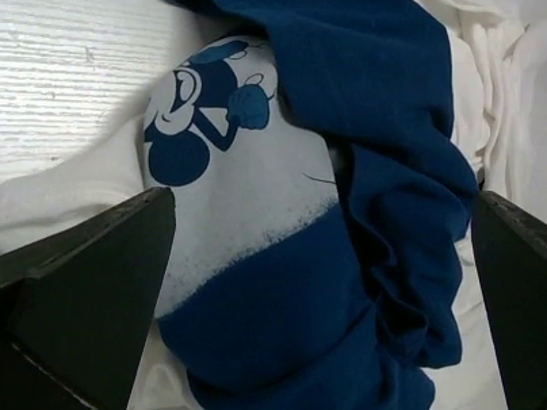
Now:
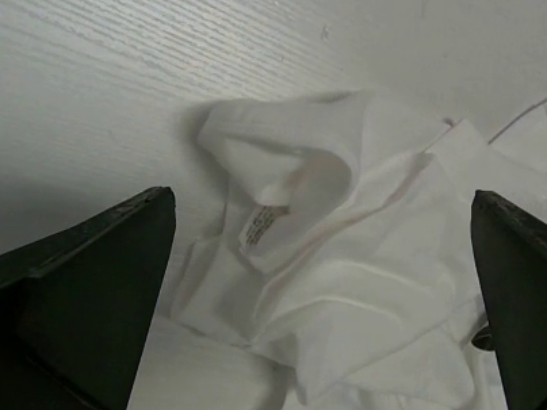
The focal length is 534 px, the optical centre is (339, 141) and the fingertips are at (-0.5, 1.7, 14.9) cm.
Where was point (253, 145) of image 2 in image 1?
[23, 227]
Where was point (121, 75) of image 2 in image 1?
out of view
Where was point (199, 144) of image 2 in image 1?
out of view
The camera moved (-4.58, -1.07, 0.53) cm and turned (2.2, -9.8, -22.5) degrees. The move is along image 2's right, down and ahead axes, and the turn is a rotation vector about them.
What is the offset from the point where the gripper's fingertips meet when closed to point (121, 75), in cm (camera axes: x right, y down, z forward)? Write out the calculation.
Same point in image 1: out of view, so can't triangulate
Depth ≈ 22.0 cm
Right of the camera = (x - centre x) · depth / focal length = (121 - 339) · 22.0 / 534 = -9.0 cm
Down from the camera = (y - centre y) · depth / focal length = (75 - 141) · 22.0 / 534 = -2.7 cm
Offset = (right, down, depth) - fingertips = (-9.0, -2.7, 22.0) - (-0.5, 1.7, 14.9) = (-8.5, -4.4, 7.1) cm
Would closing now pinch that exact spot? no
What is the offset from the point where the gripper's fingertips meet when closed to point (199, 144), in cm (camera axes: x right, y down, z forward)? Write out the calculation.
Same point in image 1: out of view, so can't triangulate
Depth ≈ 24.0 cm
Right of the camera = (x - centre x) · depth / focal length = (199 - 339) · 24.0 / 534 = -6.3 cm
Down from the camera = (y - centre y) · depth / focal length = (144 - 141) · 24.0 / 534 = 0.1 cm
Offset = (right, down, depth) - fingertips = (-6.3, 0.1, 24.0) - (-0.5, 1.7, 14.9) = (-5.8, -1.6, 9.1) cm
Would closing now pinch that exact spot? no
